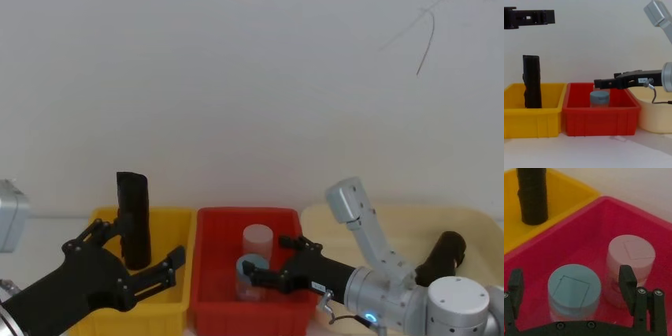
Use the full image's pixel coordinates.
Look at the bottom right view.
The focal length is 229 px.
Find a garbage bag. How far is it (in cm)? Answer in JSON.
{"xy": [530, 175], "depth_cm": 32.7}
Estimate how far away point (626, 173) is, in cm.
38.0
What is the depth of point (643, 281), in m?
0.246
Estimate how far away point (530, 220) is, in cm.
38.5
